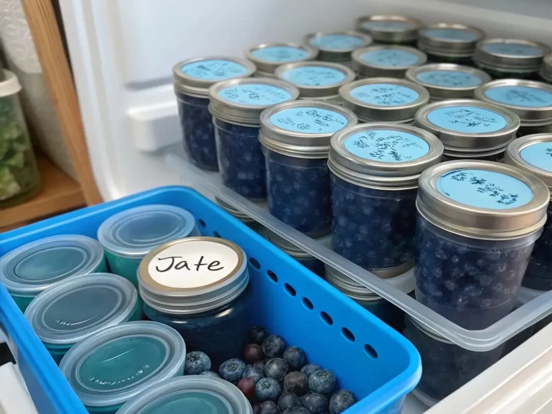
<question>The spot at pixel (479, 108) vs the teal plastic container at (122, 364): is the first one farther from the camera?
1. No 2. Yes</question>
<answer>2</answer>
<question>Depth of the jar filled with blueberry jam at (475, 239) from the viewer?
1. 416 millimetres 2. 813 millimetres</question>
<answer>1</answer>
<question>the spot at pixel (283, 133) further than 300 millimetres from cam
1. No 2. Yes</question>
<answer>2</answer>
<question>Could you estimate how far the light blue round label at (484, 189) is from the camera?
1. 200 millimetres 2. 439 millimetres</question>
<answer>2</answer>
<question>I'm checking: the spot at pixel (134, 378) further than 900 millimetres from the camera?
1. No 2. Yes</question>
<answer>1</answer>
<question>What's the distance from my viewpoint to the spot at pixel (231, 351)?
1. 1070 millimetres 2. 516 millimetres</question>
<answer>2</answer>
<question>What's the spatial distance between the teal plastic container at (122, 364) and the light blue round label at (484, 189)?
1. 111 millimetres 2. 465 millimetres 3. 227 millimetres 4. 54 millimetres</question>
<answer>3</answer>
